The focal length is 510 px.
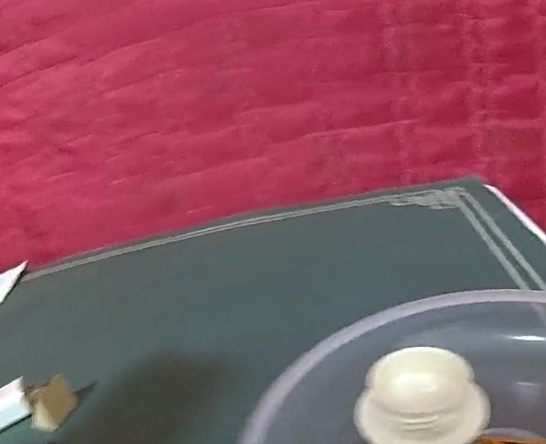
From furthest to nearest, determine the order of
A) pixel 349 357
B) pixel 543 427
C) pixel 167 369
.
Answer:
pixel 167 369 > pixel 349 357 > pixel 543 427

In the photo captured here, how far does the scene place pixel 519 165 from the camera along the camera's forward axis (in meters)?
0.622

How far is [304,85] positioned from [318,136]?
69mm

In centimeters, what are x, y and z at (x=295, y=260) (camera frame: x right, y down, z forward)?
(2.1, 3.6, 46.9)

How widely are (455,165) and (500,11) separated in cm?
22.0

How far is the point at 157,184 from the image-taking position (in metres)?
0.684

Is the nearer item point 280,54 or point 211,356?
point 211,356

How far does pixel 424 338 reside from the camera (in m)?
0.267

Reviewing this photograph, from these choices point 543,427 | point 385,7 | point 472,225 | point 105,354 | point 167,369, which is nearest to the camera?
point 543,427

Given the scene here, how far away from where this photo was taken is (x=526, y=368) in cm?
24.5

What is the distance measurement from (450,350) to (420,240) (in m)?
0.200

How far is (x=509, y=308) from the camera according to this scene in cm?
26.2

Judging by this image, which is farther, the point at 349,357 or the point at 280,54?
the point at 280,54

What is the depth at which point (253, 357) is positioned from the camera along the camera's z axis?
33.3 centimetres

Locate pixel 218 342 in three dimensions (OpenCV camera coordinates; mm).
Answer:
(-41, 86, 363)

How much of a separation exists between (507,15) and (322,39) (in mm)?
238

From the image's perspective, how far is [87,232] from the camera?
70.5 centimetres

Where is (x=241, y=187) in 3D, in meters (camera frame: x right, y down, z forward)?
(-0.042, -0.046, 0.675)

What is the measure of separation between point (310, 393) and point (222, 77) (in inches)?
19.36

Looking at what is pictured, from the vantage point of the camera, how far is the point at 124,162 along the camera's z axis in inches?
26.78

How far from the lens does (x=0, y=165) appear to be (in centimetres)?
69.5

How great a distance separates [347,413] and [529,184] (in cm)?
51.4

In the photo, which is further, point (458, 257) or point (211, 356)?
point (458, 257)
